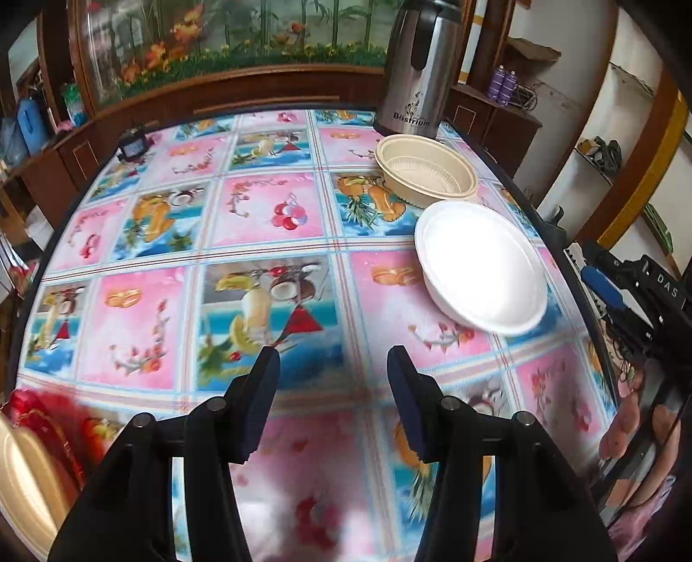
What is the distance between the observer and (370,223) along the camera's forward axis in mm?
294

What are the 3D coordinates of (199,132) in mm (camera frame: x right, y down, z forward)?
(-260, -296, 414)

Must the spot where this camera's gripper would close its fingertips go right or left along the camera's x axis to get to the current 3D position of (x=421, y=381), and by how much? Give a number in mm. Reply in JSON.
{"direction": "right", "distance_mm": 33}

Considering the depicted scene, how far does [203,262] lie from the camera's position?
0.248m

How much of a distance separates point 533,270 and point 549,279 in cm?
10.5

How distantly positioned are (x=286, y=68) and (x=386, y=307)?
1.123 metres

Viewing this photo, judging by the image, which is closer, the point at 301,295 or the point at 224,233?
the point at 301,295

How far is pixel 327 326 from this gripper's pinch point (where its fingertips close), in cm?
9.2

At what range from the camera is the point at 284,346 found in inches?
8.26

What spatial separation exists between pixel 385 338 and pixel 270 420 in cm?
11.5

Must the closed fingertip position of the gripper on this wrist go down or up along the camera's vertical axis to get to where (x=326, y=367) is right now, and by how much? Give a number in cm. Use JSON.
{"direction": "down", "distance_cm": 3.2}

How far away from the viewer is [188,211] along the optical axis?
0.289 meters

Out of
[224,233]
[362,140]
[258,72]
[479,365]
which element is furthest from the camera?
[258,72]

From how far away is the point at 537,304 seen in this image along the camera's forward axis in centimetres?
19.4

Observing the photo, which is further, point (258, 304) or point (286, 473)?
point (258, 304)

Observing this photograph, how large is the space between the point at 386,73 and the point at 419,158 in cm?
17.5

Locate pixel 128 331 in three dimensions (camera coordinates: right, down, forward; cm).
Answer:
(-19.7, 4.7, 19.9)

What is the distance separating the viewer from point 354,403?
0.618 feet

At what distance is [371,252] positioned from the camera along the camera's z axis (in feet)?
0.887

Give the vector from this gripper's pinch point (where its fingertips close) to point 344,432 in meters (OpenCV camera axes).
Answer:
(0.009, 0.076, 0.045)

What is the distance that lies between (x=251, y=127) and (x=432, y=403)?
507mm

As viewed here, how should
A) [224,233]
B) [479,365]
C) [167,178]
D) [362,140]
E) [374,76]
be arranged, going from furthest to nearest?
[374,76], [362,140], [167,178], [224,233], [479,365]

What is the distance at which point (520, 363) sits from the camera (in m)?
0.209

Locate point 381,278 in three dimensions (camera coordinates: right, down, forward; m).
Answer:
(0.047, -0.005, 0.254)

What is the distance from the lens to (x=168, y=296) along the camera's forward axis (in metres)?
0.224

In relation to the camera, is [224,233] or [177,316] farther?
[224,233]

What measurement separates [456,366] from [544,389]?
11.6cm
